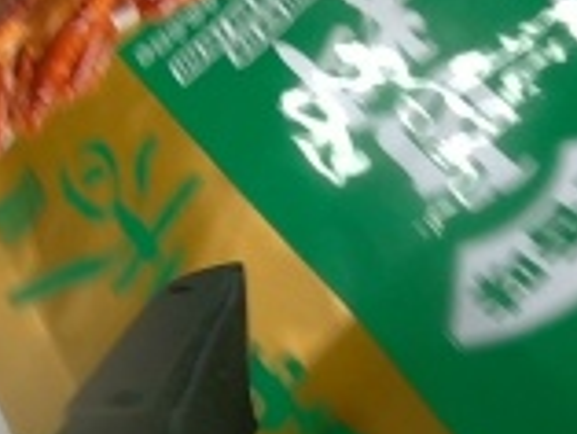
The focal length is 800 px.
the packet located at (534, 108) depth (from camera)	122 millimeters.
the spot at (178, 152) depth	148 millimeters.
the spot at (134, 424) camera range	71 millimeters.
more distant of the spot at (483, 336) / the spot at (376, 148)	The spot at (376, 148).
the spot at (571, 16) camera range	127 millimeters.
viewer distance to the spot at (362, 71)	139 millimeters.
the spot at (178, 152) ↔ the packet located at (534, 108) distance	63 millimeters.
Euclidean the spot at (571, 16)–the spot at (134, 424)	96 millimeters.
